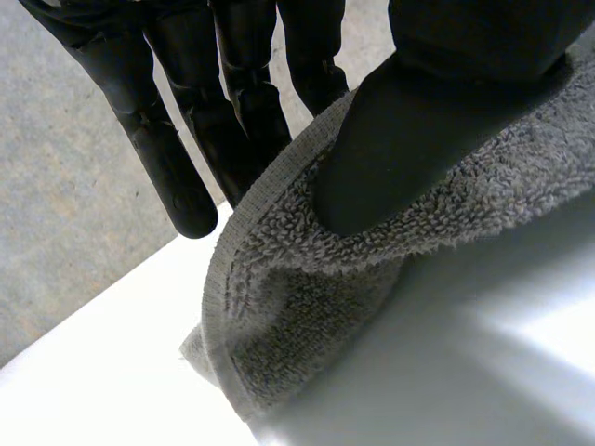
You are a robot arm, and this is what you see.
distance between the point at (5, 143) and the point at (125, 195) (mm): 179
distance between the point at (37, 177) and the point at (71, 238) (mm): 107
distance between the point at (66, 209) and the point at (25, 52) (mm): 236
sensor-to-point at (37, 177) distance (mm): 563
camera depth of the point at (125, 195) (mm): 612
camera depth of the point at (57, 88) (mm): 552
